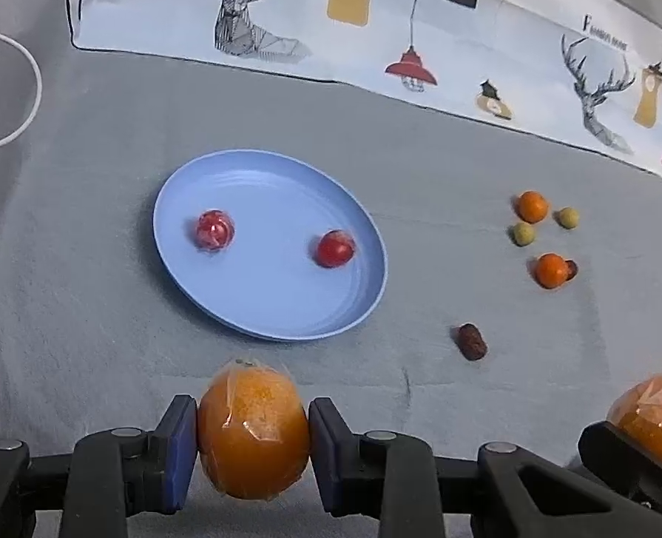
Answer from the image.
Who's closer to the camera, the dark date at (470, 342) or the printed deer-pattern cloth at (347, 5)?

The dark date is closer.

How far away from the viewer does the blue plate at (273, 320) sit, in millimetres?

I'd estimate 412 millimetres.

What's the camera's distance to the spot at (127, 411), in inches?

It's about 13 inches away.

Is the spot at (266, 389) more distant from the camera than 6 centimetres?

Yes.

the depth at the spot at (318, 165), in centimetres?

Maybe 55 centimetres.

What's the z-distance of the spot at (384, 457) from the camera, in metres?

0.10 metres from the camera.

